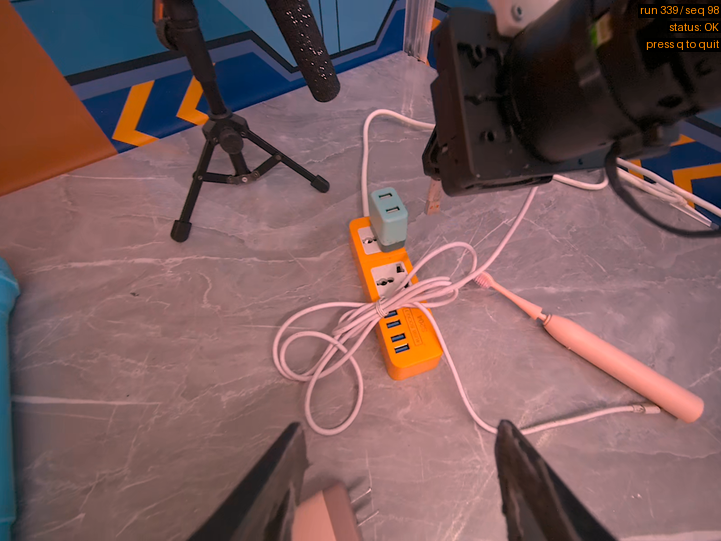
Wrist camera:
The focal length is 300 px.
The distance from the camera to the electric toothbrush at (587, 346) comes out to two hundred eighty-seven millimetres.
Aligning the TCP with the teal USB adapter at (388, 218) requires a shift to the left.
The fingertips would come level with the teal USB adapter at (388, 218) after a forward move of one hundred ninety-nine millimetres.
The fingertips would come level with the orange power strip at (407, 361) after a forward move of one hundred twenty-seven millimetres.
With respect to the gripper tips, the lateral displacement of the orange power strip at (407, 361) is four millimetres to the right.
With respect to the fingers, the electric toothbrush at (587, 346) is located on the right.
